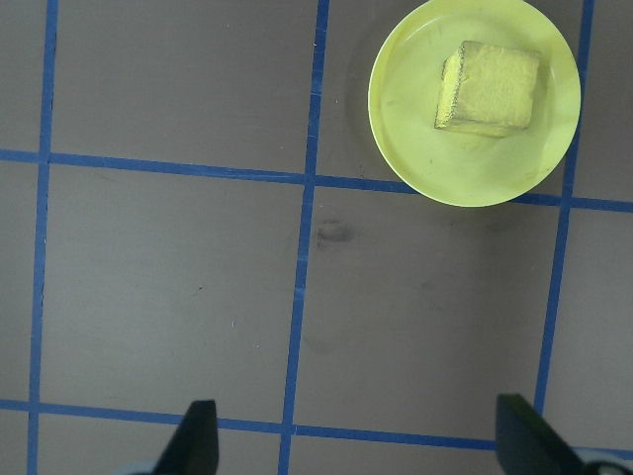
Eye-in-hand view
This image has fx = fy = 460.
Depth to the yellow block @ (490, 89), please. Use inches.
13.9
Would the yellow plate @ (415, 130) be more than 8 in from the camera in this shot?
Yes.
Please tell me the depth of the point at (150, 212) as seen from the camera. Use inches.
16.6
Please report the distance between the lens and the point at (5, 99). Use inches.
16.3
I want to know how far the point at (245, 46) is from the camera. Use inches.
16.1
